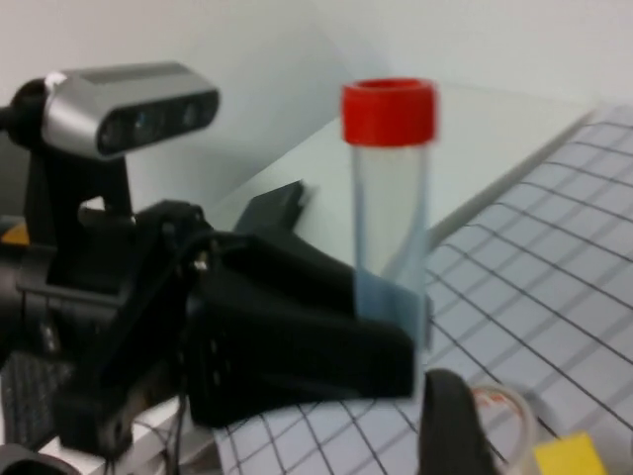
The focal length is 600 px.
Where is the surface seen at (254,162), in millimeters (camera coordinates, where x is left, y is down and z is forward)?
(125, -191, 1382)

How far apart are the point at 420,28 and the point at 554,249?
584 millimetres

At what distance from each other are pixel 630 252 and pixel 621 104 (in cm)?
26.5

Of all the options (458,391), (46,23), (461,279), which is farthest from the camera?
(46,23)

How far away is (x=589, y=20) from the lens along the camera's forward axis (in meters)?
0.647

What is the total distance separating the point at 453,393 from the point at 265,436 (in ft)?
1.668

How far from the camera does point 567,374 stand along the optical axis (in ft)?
1.476

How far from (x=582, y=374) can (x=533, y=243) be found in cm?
17.7

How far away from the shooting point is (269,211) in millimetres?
1005

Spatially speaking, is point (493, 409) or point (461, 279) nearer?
point (493, 409)

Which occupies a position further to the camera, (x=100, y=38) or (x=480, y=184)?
(x=100, y=38)

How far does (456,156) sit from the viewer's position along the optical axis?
829 mm

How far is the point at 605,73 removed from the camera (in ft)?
2.235

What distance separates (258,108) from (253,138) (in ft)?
0.223

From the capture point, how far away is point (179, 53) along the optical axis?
4.019ft

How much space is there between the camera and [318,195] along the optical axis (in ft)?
3.310

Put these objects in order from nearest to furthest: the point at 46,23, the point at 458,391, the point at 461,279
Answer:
the point at 458,391
the point at 461,279
the point at 46,23

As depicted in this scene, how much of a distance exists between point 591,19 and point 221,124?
0.839m

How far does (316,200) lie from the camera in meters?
1.000

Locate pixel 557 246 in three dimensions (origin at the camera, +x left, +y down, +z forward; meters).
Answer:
(-0.234, 0.002, 0.566)

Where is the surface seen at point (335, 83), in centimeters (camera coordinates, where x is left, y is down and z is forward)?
(-6.2, -36.9, 136.4)

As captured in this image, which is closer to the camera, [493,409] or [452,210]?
[493,409]

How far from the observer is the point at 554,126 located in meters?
0.747
